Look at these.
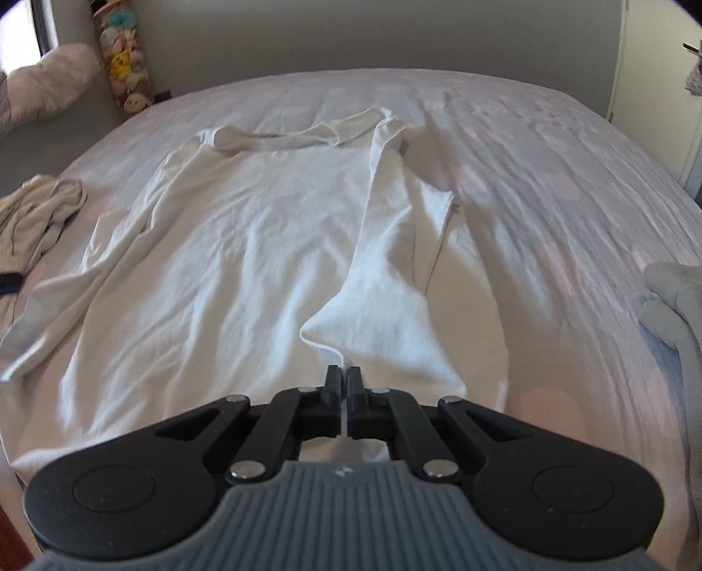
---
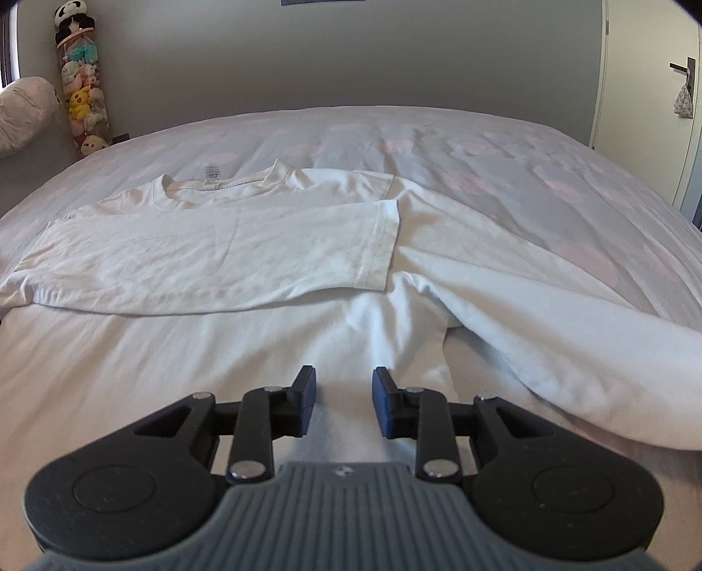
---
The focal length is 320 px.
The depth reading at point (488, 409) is 7.8cm.
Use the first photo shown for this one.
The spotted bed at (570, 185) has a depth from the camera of 37.8cm.
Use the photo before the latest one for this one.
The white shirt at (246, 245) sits 31.8cm from the camera.
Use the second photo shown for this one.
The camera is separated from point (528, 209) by 31.9cm.
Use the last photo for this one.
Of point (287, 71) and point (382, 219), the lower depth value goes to point (382, 219).
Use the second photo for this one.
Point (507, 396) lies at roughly 15.4cm from the camera.
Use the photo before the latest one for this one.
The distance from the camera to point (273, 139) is 46.2cm.
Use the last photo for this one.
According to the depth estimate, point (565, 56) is 117.1cm from the camera.
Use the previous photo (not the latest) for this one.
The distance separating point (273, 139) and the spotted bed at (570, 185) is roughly 45.5cm.
